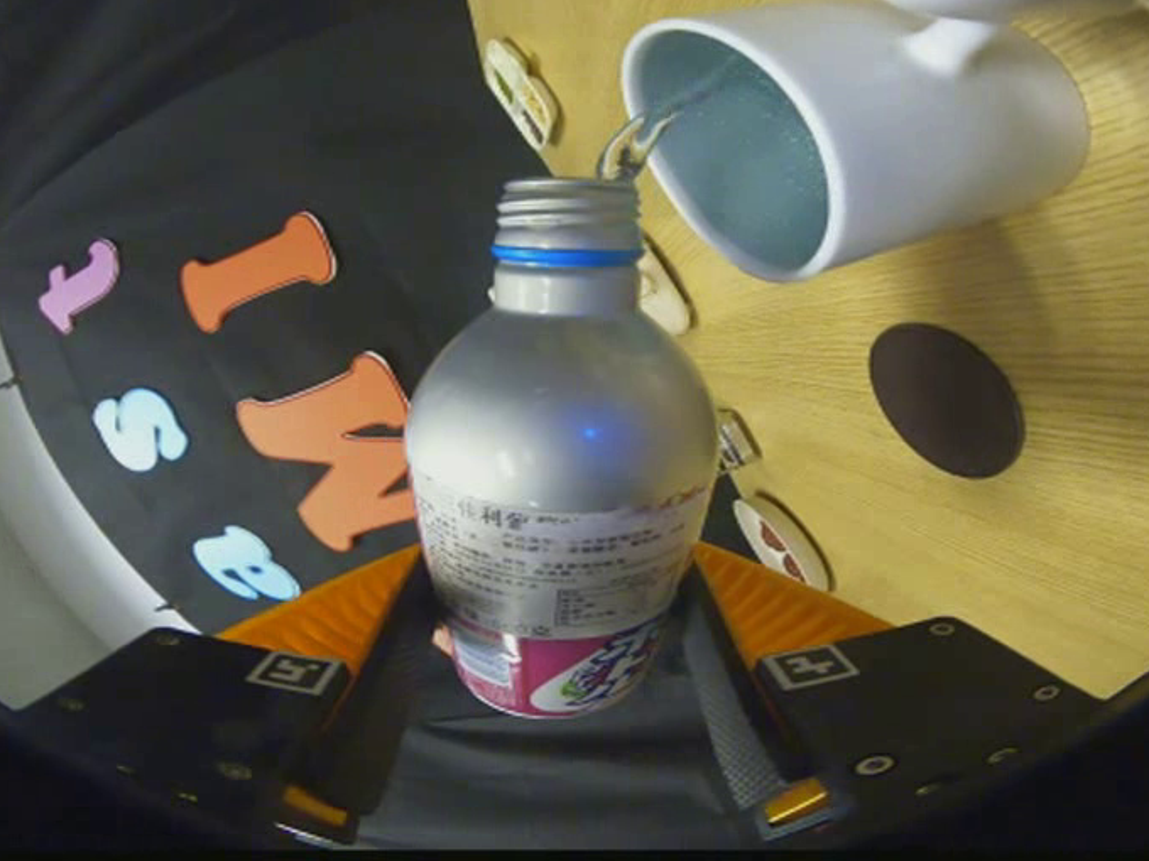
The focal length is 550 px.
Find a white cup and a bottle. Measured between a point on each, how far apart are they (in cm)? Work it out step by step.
White cup: at (886, 129), depth ≈ 8.9 cm
Bottle: at (563, 416), depth ≈ 9.2 cm
Offset across the image ≈ 9.5 cm
Depth offset = 9.2 - 8.9 = 0.3 cm
Total distance = √(offset across the image² + depth offset²) = √(9.5² + 0.3²) = 9.5 cm
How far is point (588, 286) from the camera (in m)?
0.100
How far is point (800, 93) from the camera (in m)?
0.087
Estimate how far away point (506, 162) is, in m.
0.802
